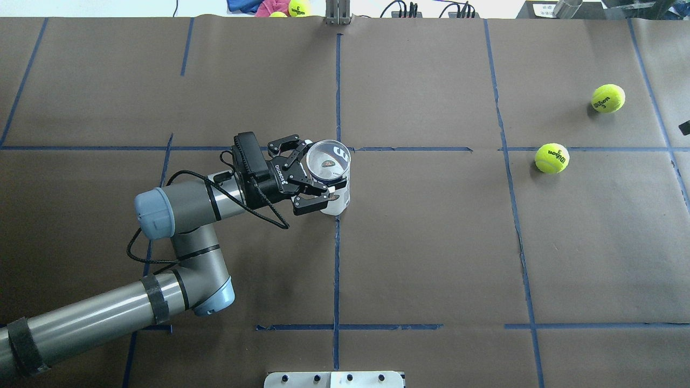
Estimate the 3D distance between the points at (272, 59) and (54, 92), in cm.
54.7
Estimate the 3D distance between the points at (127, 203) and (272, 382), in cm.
50.2
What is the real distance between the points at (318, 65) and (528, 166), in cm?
57.6
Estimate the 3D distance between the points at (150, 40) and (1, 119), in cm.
39.8
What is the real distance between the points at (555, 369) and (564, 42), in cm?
82.3
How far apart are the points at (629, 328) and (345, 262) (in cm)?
59.0
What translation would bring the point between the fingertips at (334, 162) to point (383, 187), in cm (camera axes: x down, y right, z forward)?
4.3, 10.5, 18.2
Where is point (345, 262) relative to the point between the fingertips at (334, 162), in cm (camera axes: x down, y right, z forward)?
20.1, 1.9, 11.8
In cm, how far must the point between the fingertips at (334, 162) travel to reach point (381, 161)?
23.6
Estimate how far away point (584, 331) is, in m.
0.761
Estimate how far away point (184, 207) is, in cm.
56.0
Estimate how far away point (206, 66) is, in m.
0.977
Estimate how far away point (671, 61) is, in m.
0.993
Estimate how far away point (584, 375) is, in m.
0.732
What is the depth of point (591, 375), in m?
0.732
